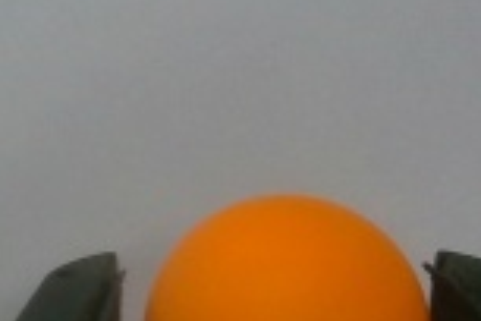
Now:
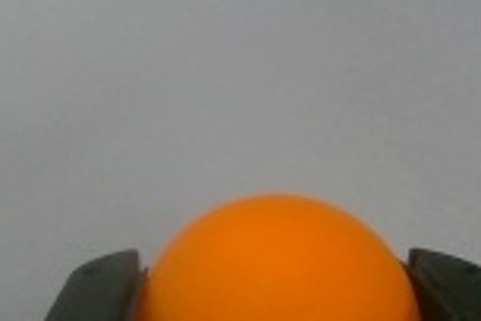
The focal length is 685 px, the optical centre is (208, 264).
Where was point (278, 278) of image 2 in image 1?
moved
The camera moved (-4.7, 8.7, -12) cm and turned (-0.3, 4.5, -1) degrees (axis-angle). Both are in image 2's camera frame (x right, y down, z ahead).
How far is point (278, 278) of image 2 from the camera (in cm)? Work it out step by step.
In image 1: it moved, so can't triangulate
Depth by eye ~ 7.0 cm
